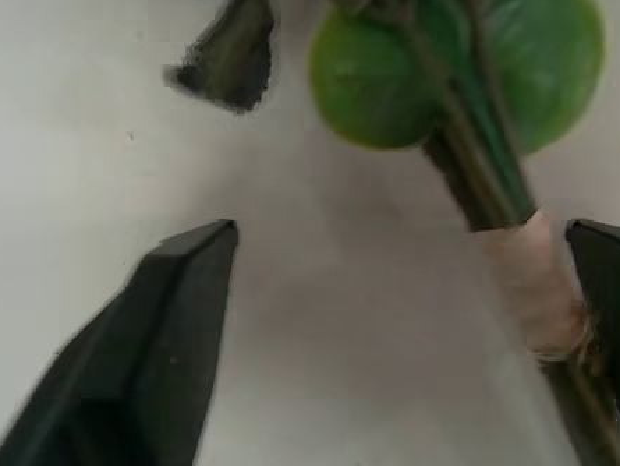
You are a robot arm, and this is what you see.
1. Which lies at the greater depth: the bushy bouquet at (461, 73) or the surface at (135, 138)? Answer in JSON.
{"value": "surface at (135, 138)"}
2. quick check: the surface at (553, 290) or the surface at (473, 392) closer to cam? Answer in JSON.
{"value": "surface at (553, 290)"}
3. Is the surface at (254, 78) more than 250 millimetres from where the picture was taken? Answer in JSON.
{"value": false}
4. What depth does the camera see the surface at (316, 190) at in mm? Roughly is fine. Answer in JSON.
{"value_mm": 113}
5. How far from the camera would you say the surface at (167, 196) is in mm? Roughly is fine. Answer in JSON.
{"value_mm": 119}
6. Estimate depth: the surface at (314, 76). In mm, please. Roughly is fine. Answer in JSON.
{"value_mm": 91}
